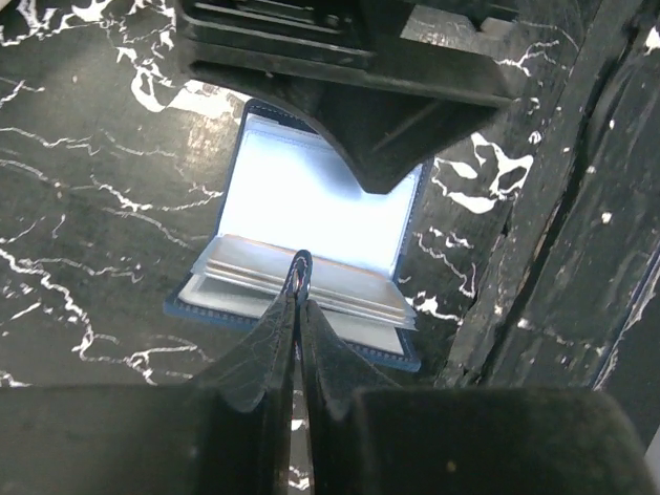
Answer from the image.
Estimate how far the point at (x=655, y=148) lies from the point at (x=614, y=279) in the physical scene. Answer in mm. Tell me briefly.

About 78 millimeters.

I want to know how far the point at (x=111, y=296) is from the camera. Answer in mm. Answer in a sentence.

It's roughly 244 millimeters from the lens.

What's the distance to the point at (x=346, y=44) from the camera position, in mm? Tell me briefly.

Roughly 117 millimeters from the viewpoint.

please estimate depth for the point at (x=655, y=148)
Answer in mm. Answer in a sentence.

It's 269 millimeters away.

